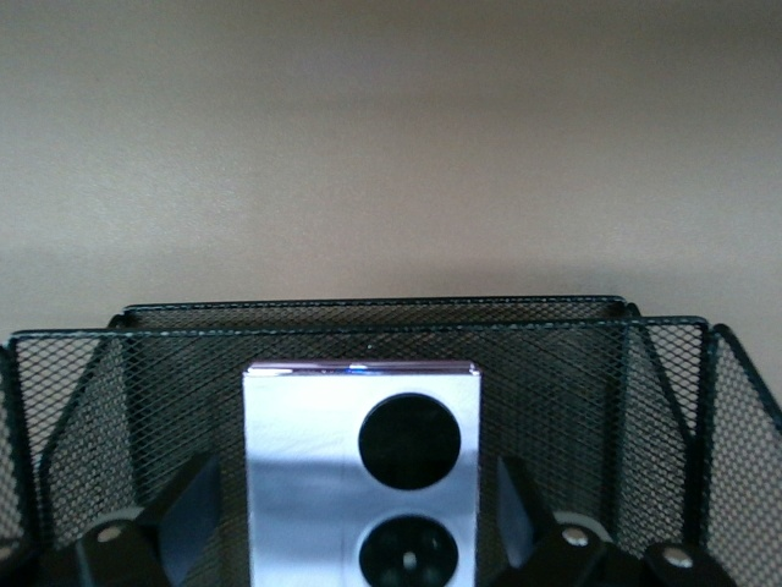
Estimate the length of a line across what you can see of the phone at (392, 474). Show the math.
Actual span ≈ 7.3 cm
Edge pixels: (247, 474), (478, 474)
Apparent span = 478 - 247 = 231 px
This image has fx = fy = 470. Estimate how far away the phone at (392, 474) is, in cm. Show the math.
Distance = focal length * actual span / apparent span = 470 * 7.3 / 231 = 14.9 cm
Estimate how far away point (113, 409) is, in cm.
21.4
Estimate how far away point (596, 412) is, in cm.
23.4
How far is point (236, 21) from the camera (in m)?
0.214
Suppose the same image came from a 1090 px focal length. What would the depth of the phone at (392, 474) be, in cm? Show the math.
Distance = focal length * actual span / apparent span = 1090 * 7.3 / 231 = 34.4 cm
